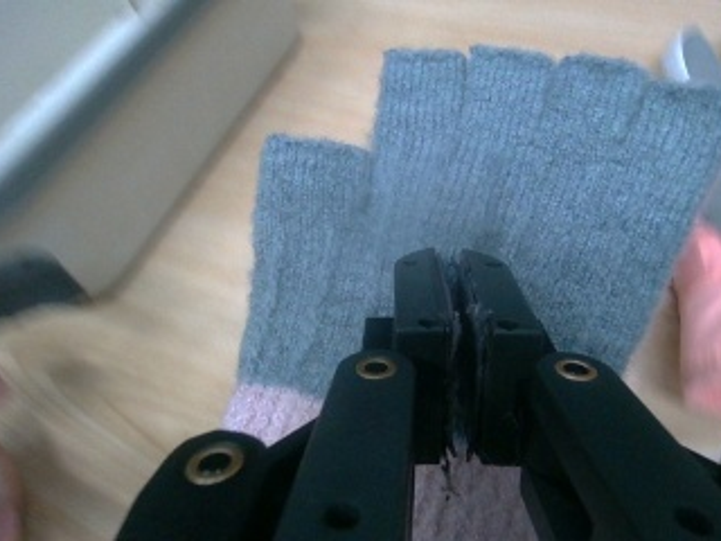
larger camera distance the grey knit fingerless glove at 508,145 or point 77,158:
point 77,158
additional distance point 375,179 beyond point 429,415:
43 millimetres
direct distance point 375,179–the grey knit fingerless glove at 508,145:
32 millimetres
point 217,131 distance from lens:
302 millimetres
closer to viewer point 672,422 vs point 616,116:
point 616,116
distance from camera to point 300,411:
157 millimetres
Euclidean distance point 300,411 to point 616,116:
121 millimetres
